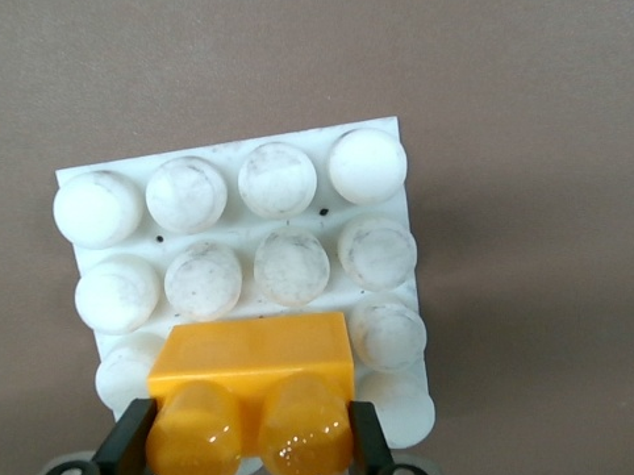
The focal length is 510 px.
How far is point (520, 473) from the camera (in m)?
0.227
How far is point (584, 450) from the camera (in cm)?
22.6
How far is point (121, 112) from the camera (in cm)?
18.9
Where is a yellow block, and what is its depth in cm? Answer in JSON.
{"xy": [261, 386], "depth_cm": 15.2}
